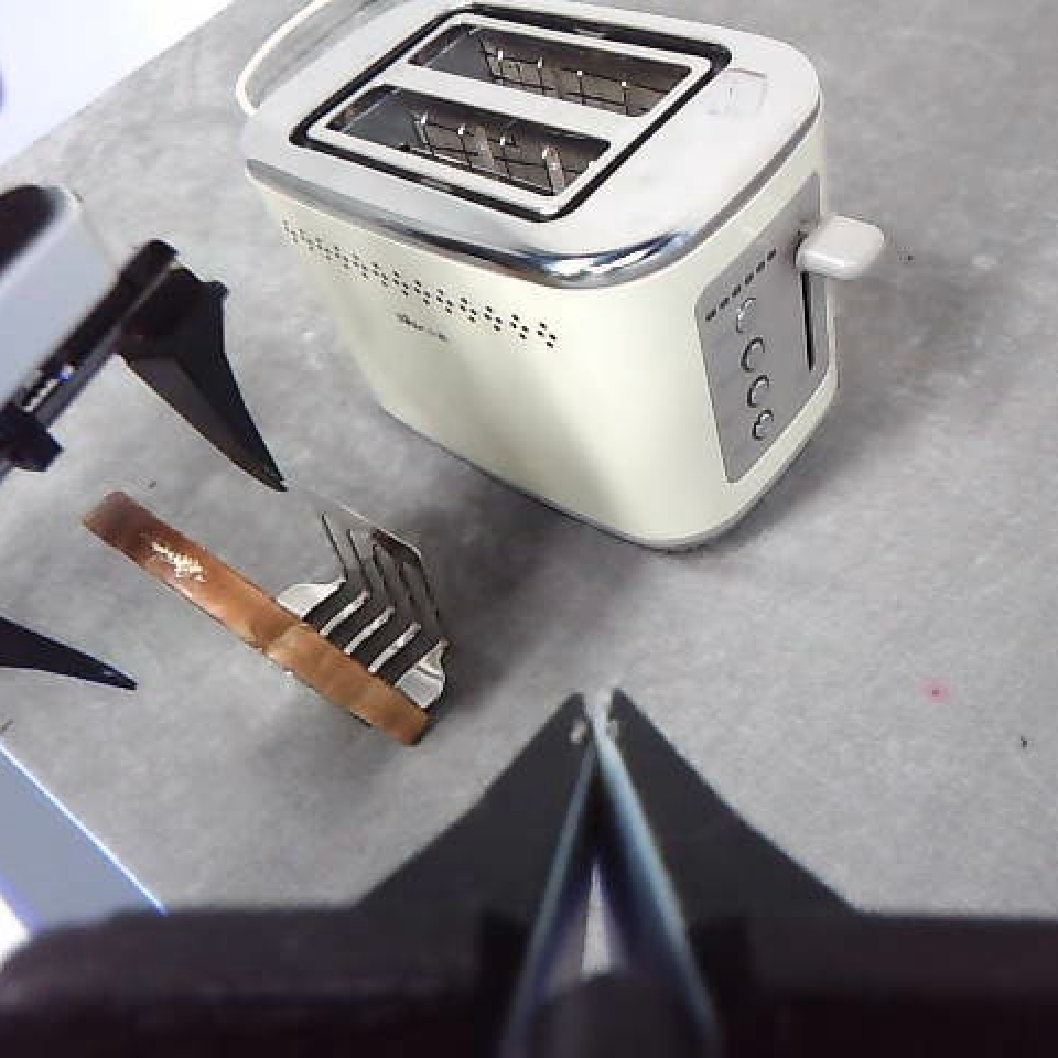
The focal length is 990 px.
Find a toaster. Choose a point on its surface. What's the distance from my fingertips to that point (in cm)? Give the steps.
Where the fingertips would meet: pixel (605, 764), depth ≈ 12.3 cm
Toaster: pixel (556, 243), depth ≈ 34.7 cm
Ahead = object depth − fingertip depth = 34.7 − 12.3 = 22.4 cm
Right of the fingertips ≈ -1.5 cm
Down from the fingertips ≈ -12.8 cm
Total distance = √(ahead² + right² + down²) = √(22.4² + (-1.5)² + (-12.8)²) = 25.8 cm
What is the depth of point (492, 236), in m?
0.359
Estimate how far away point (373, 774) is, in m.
0.446
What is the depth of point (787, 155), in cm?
36.3
